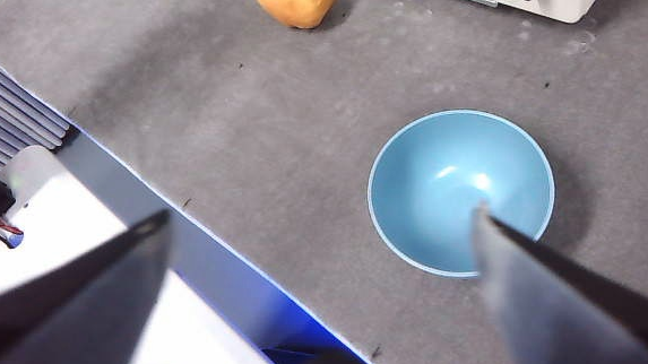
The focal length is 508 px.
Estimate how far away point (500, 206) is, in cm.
38.0
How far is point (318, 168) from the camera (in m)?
0.448
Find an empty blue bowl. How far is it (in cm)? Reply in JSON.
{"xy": [461, 189], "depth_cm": 39.7}
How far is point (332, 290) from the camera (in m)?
0.390
